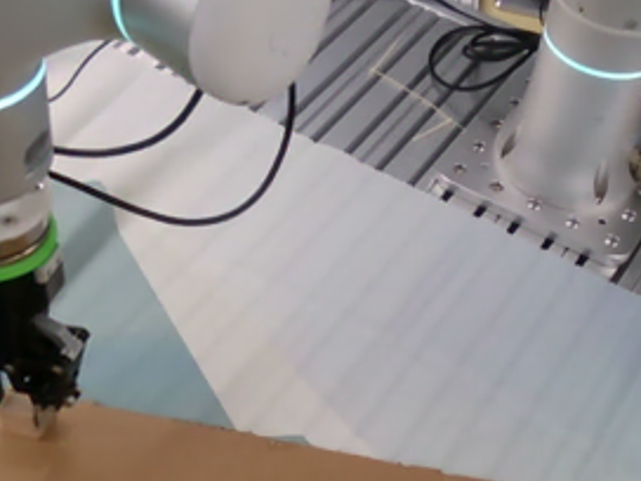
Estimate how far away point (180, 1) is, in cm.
57.1
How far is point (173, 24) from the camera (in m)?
0.579
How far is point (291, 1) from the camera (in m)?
0.583
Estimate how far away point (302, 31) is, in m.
0.608
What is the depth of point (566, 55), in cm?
102.3
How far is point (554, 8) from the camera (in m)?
1.016
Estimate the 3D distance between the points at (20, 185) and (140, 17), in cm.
13.9
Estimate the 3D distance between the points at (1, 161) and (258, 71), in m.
0.169
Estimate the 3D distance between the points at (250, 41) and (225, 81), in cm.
2.7
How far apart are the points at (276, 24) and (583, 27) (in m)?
0.485
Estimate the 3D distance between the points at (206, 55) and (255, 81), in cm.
3.5
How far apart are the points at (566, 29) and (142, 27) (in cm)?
52.3
